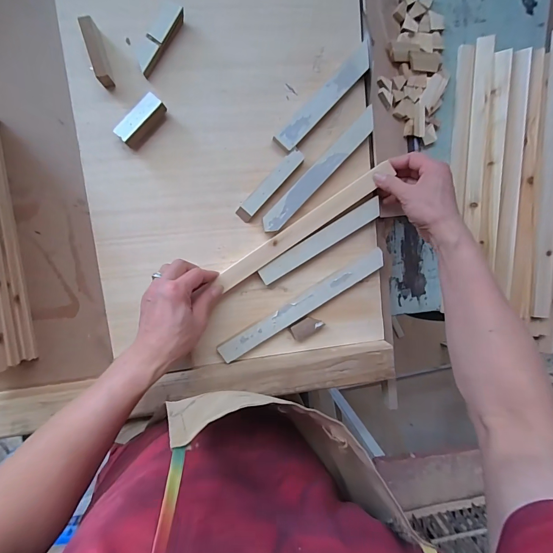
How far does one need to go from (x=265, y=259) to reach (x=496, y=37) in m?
0.546

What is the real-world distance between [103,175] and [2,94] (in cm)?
16.6

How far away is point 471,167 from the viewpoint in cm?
55.7

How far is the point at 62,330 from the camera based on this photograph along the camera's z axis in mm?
496

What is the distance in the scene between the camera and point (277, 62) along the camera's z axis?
483 mm

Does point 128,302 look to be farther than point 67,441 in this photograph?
Yes

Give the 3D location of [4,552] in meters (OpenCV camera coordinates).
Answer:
(-0.242, 0.246, 0.291)

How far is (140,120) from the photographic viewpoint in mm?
446

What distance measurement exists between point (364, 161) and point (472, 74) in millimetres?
254

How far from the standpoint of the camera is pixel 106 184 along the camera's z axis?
1.545ft

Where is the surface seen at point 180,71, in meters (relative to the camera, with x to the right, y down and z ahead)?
(-0.137, -0.292, 0.467)

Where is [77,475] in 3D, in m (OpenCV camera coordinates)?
(-0.205, 0.205, 0.337)

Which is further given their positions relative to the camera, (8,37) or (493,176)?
(493,176)

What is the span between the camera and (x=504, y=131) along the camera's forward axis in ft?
1.775

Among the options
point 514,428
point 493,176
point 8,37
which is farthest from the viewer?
point 493,176

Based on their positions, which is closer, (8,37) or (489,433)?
(489,433)

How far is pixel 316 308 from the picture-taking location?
1.661ft

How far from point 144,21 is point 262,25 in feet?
0.544

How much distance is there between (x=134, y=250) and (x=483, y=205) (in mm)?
573

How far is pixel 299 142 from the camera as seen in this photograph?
18.82 inches

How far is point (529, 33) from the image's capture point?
56.7cm

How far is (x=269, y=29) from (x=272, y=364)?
1.623ft

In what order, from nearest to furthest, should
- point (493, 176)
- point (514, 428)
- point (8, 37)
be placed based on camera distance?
point (514, 428) → point (8, 37) → point (493, 176)
